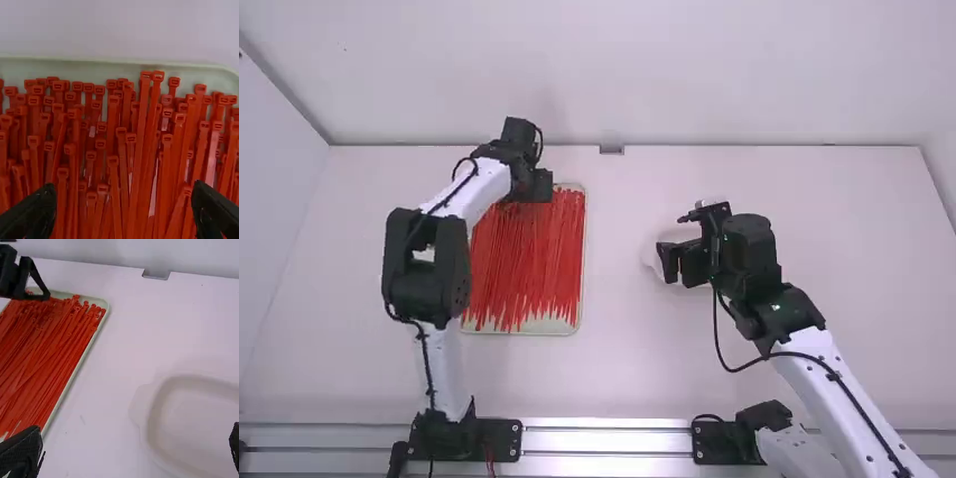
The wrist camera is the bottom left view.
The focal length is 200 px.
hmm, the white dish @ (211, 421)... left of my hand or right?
Right
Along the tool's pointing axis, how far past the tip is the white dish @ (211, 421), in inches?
Approx. 6.3in
